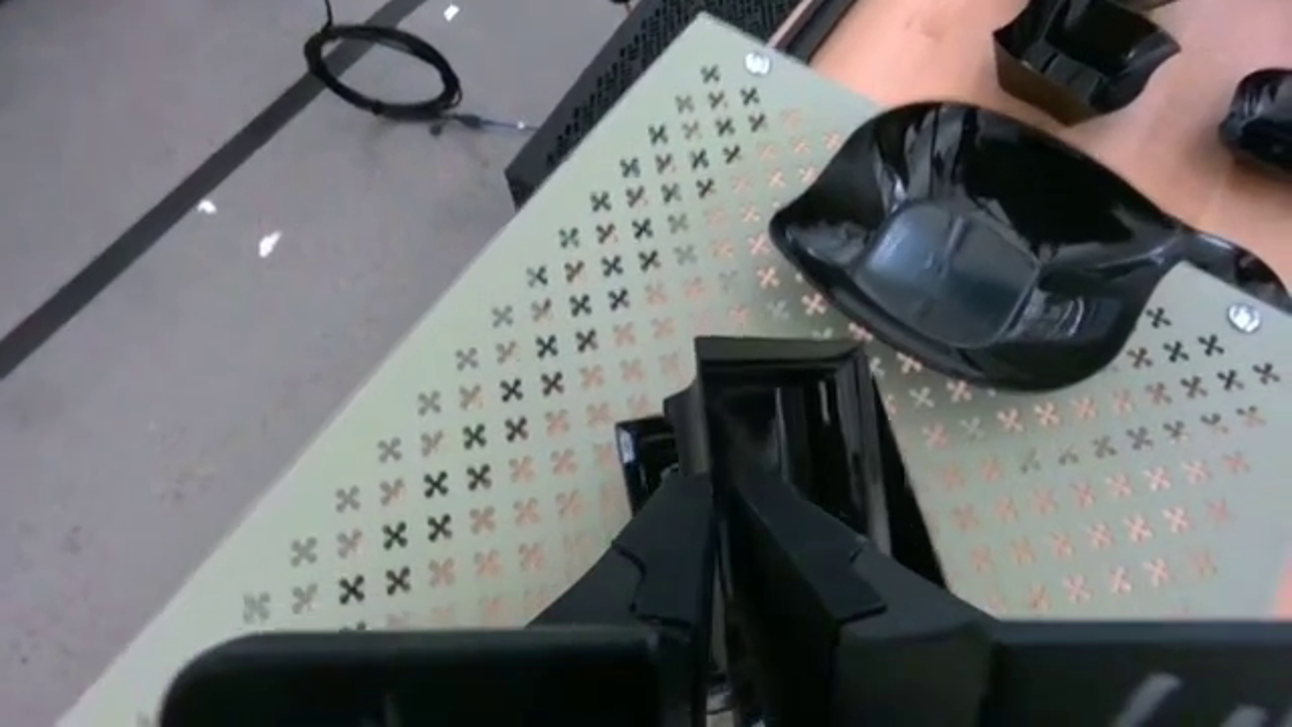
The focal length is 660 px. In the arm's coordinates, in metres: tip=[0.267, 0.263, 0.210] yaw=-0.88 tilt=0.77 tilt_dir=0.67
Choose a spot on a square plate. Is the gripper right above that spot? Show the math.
Square plate: pixel (778, 433)
Where the gripper would land: (687, 546)
Offset right in the picture ~ 0.013 m
Offset up in the picture ~ 0.011 m
Picture right, in the arm's axes = (cos(yaw), sin(yaw)) = (cos(-0.88), sin(-0.88)) = (0.637, -0.771)
Picture up, in the arm's axes = (-sin(yaw), cos(yaw)) = (0.771, 0.637)
Move = offset right * picture right + offset up * picture up = 0.013 * (0.637, -0.771) + 0.011 * (0.771, 0.637) = (0.017, -0.003) m
New position = tip + move = (0.267, 0.263) + (0.017, -0.003) = (0.284, 0.260) m
Distance to move = sqrt(0.017**2 + (-0.003)**2) = 0.017 m
Lined up (within 0.02 m)? 0.017 < 0.02, so yes
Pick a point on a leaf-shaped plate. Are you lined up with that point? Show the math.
Leaf-shaped plate: pixel (990, 243)
Where the gripper would land: (687, 546)
Offset right in the picture ~ 0.082 m
Offset up in the picture ~ 0.075 m
Picture right, in the arm's axes = (cos(yaw), sin(yaw)) = (cos(-0.88), sin(-0.88)) = (0.637, -0.771)
Picture up, in the arm's axes = (-sin(yaw), cos(yaw)) = (0.771, 0.637)
Move = offset right * picture right + offset up * picture up = 0.082 * (0.637, -0.771) + 0.075 * (0.771, 0.637) = (0.110, -0.015) m
New position = tip + move = (0.267, 0.263) + (0.110, -0.015) = (0.377, 0.248) m
Distance to move = sqrt(0.110**2 + (-0.015)**2) = 0.111 m
Lined up (within 0.02 m)? 0.111 >= 0.02, so no
